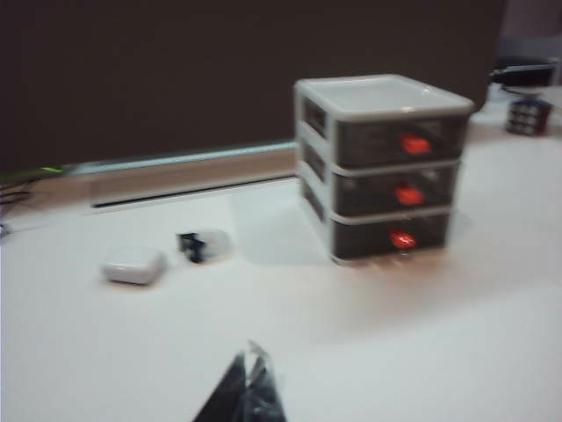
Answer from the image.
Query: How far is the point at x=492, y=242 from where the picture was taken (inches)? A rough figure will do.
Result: The depth is 18 in.
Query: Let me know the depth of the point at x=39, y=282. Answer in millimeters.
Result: Around 391 mm.
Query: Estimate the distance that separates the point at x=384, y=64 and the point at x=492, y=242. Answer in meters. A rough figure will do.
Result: approx 0.41 m
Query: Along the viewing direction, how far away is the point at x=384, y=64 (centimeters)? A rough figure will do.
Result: The camera is 72 cm from the point at x=384, y=64.
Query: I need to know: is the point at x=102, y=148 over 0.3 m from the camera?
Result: Yes
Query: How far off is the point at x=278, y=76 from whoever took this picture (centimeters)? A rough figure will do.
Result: Roughly 67 cm.
